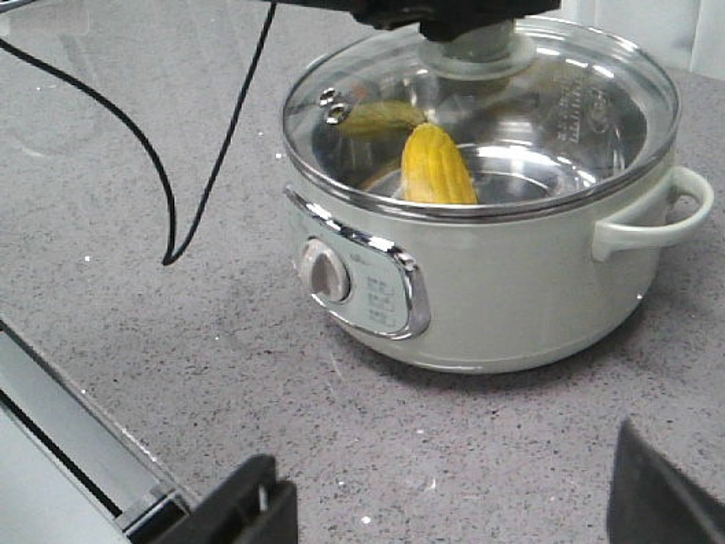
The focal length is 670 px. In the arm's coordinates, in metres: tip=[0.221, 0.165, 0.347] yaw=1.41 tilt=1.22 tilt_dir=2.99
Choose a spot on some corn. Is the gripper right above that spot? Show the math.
Corn: pixel (434, 175)
Where the gripper would land: below the image
Error right in the image ≈ -0.010 m
Error up in the image ≈ 0.324 m
Image right, in the arm's axes = (cos(yaw), sin(yaw)) = (cos(1.41), sin(1.41)) = (0.160, 0.987)
Image up, in the arm's axes = (-sin(yaw), cos(yaw)) = (-0.987, 0.160)
Move = error right · image right + error up · image up = -0.010 · (0.160, 0.987) + 0.324 · (-0.987, 0.160) = (-0.321, 0.042) m
New position = tip + move = (0.221, 0.165) + (-0.321, 0.042) = (-0.100, 0.207) m
Length of the move = √((-0.321)² + 0.042²) = 0.324 m
Lined up (within 0.02 m)? 0.324 ≥ 0.02, so no
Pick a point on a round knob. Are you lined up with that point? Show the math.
Round knob: pixel (324, 278)
Where the gripper would land: below the image
Error right in the image ≈ -0.074 m
Error up in the image ≈ 0.239 m
Image right, in the arm's axes = (cos(yaw), sin(yaw)) = (cos(1.41), sin(1.41)) = (0.160, 0.987)
Image up, in the arm's axes = (-sin(yaw), cos(yaw)) = (-0.987, 0.160)
Move = error right · image right + error up · image up = -0.074 · (0.160, 0.987) + 0.239 · (-0.987, 0.160) = (-0.248, -0.035) m
New position = tip + move = (0.221, 0.165) + (-0.248, -0.035) = (-0.027, 0.130) m
Length of the move = √((-0.248)² + (-0.035)²) = 0.250 m
Lined up (within 0.02 m)? 0.250 ≥ 0.02, so no
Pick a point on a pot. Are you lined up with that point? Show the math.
Pot: pixel (584, 96)
Where the gripper would land: below the image
Error right in the image ≈ 0.096 m
Error up in the image ≈ 0.385 m
Image right, in the arm's axes = (cos(yaw), sin(yaw)) = (cos(1.41), sin(1.41)) = (0.160, 0.987)
Image up, in the arm's axes = (-sin(yaw), cos(yaw)) = (-0.987, 0.160)
Move = error right · image right + error up · image up = 0.096 · (0.160, 0.987) + 0.385 · (-0.987, 0.160) = (-0.365, 0.156) m
New position = tip + move = (0.221, 0.165) + (-0.365, 0.156) = (-0.144, 0.321) m
Length of the move = √((-0.365)² + 0.156²) = 0.397 m
Lined up (within 0.02 m)? 0.397 ≥ 0.02, so no
